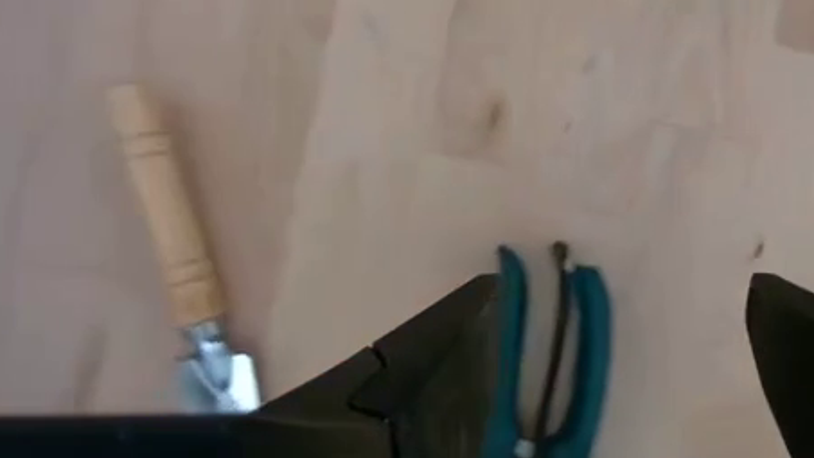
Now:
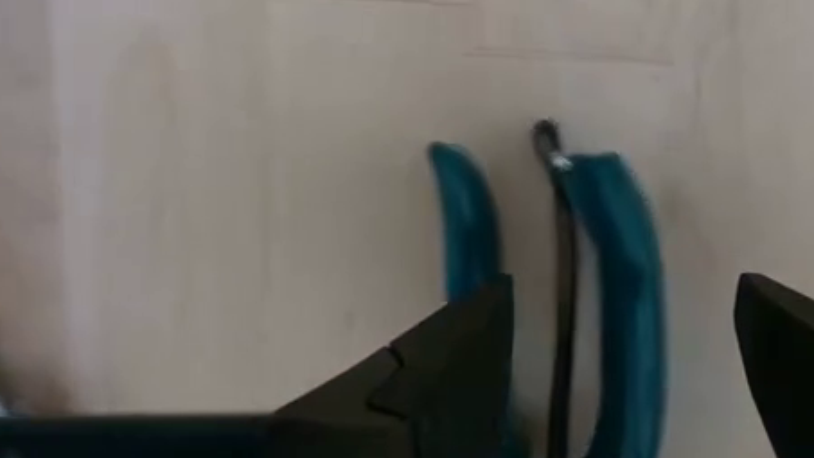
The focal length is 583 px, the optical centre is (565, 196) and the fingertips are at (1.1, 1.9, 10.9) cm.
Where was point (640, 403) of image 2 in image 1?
[591, 407]
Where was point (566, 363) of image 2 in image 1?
[553, 380]
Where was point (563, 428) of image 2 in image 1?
[546, 418]
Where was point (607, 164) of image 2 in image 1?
[592, 272]
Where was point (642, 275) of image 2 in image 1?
[600, 336]
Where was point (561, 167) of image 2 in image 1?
[567, 270]
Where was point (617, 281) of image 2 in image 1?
[588, 336]
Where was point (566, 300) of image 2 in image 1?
[557, 341]
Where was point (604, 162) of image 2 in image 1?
[590, 270]
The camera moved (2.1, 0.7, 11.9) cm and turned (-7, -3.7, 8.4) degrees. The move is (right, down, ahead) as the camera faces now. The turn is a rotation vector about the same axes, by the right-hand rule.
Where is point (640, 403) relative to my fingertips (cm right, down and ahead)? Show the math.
In image 1: (591, 407)
Lens distortion: small
Without the rotation = (591, 407) rotated by (7, 3.7, -8.4) degrees = (652, 322)
Parallax in y = 322 - 403 = -81 px
Pixels from centre = 322 - 196 = 126 px
Depth = (focal length × move down - pixels from centre × move ahead) / parallax = (583 × 0.7 - 126 × 11.9) / (-81) = (408.1 - 1499.4) / (-81) = -1091.3 / (-81) = 13.5 cm
Right of the camera = (x - centre x) × depth / focal length = (640 - 565) × 13.5 / 583 = 1.7 cm
Down from the camera = (y - centre y) × depth / focal length = (403 - 196) × 13.5 / 583 = 4.8 cm
Offset = (right, down, depth) - fingertips = (1.7, 4.8, 13.5) - (1.1, 1.9, 10.9) = (0.6, 2.9, 2.6) cm
Between the fingers? no
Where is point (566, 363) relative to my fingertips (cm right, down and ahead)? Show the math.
In image 1: (553, 380)
Lens distortion: small
Without the rotation = (553, 380) rotated by (7, 3.7, -8.4) degrees = (612, 302)
Parallax in y = 302 - 363 = -61 px
Pixels from centre = 302 - 196 = 106 px
Depth = (focal length × move down - pixels from centre × move ahead) / parallax = (583 × 0.7 - 106 × 11.9) / (-61) = (408.1 - 1261.4) / (-61) = -853.3 / (-61) = 14.0 cm
Right of the camera = (x - centre x) × depth / focal length = (566 - 565) × 14.0 / 583 = 0.0 cm
Down from the camera = (y - centre y) × depth / focal length = (363 - 196) × 14.0 / 583 = 4.0 cm
Offset = (right, down, depth) - fingertips = (0.0, 4.0, 14.0) - (1.1, 1.9, 10.9) = (-1.1, 2.1, 3.1) cm
Between the fingers? no
